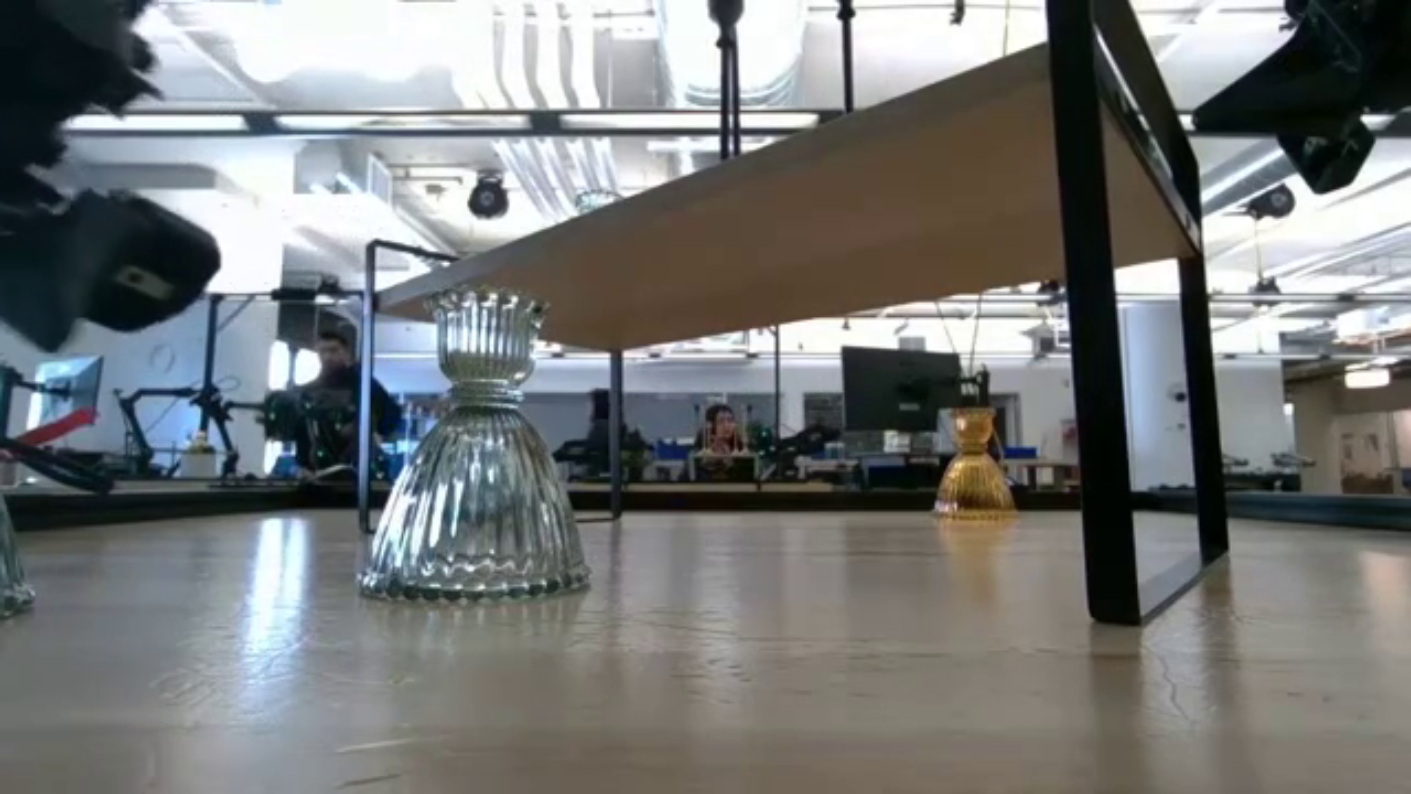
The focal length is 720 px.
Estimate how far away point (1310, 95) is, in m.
0.409
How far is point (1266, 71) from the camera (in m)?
0.426
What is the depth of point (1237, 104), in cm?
43.1
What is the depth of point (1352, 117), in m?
0.442
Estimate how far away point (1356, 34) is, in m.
0.391
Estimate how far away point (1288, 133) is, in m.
0.437
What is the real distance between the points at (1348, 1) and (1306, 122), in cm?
8.0
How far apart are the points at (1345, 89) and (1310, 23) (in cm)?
4.6
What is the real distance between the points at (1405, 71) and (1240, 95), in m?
0.076
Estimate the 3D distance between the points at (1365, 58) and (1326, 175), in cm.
10.4
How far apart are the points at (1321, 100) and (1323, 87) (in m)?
0.011
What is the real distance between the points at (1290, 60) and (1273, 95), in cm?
2.5
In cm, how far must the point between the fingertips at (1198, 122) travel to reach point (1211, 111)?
0.9
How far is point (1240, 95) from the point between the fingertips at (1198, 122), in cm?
2.4
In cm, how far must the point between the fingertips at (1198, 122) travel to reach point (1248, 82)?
3.1
